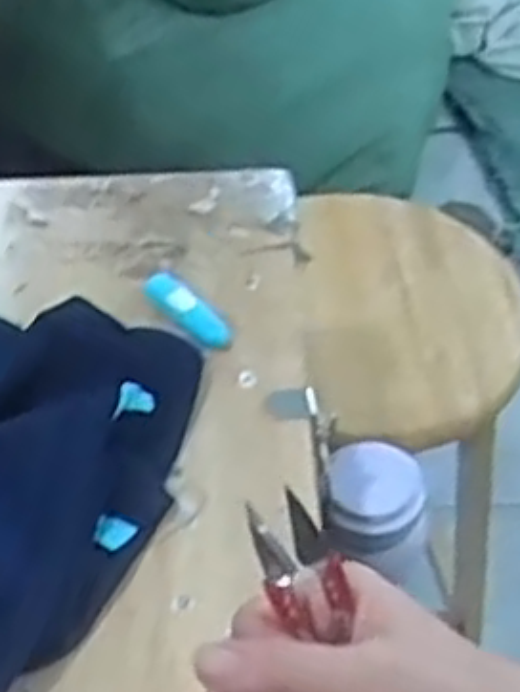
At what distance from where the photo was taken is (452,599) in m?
1.273

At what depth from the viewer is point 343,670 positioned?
0.387 m

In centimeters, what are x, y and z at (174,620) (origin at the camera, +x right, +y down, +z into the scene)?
(-4.3, 13.9, 59.2)

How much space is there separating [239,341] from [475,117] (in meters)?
1.487

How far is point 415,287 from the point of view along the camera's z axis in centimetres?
101.5

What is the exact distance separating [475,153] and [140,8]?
2.155ft

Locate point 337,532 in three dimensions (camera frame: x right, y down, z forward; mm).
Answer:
(48, 118, 753)

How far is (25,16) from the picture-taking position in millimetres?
1551

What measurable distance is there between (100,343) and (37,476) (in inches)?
3.69

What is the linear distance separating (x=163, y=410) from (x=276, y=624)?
26.2 centimetres

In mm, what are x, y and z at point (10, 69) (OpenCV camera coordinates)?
(-336, -370, 1592)

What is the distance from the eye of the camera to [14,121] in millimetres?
1637

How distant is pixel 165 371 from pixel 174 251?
0.437ft

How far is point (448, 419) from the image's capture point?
0.952m

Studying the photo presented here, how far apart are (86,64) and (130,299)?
95.0 centimetres

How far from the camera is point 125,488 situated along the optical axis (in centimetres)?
62.5

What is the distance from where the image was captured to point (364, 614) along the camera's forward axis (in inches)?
15.96

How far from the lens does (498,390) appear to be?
37.64 inches
